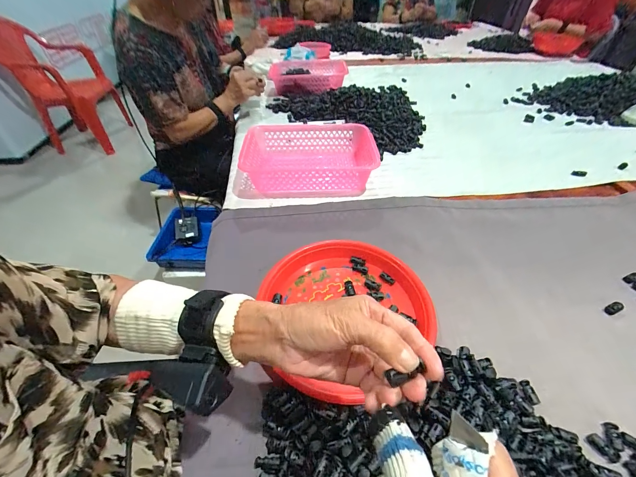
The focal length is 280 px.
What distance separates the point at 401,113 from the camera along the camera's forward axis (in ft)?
2.93

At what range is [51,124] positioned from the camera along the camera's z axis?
1.68 metres

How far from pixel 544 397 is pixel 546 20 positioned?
2.33 metres

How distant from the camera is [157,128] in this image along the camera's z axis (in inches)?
35.33

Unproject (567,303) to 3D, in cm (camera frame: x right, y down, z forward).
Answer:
(41.0, 10.6, 45.7)

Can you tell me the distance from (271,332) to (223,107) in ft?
3.07

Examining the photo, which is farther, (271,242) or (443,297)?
(271,242)

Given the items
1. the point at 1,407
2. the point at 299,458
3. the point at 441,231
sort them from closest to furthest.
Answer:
1. the point at 1,407
2. the point at 299,458
3. the point at 441,231

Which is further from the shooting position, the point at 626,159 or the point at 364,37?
the point at 364,37

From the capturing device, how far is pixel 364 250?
1.627 ft

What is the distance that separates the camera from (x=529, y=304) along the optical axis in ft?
1.51

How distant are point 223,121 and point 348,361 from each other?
93.2cm

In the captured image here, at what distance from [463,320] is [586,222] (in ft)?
1.24

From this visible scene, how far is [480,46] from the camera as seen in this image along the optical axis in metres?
1.68

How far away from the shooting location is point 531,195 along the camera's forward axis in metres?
0.64

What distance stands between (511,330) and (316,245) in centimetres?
33.7

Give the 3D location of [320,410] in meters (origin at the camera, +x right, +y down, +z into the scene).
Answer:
(0.003, 0.201, 0.324)

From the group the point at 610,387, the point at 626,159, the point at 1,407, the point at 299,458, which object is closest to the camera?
the point at 1,407

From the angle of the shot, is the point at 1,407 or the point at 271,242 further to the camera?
the point at 271,242

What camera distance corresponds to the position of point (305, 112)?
3.271 ft

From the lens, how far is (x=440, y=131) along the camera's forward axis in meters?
0.87

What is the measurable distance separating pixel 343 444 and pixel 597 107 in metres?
1.31

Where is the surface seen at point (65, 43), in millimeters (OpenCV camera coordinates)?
(-1590, -1226, 1751)
